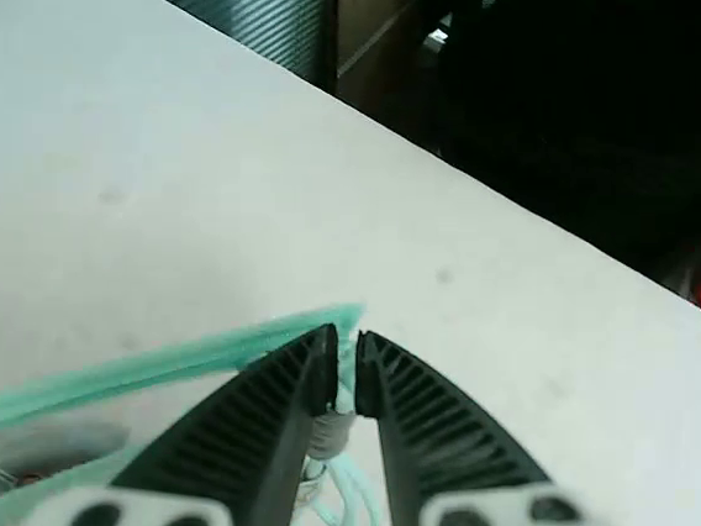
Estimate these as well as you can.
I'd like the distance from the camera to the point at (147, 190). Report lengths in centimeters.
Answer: 44.2
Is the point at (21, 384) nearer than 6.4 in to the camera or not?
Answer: nope
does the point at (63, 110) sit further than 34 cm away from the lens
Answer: yep
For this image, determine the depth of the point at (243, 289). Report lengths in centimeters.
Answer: 40.7
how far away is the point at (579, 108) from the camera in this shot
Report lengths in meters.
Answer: 0.604
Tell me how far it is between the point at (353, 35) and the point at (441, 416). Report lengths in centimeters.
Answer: 125.1
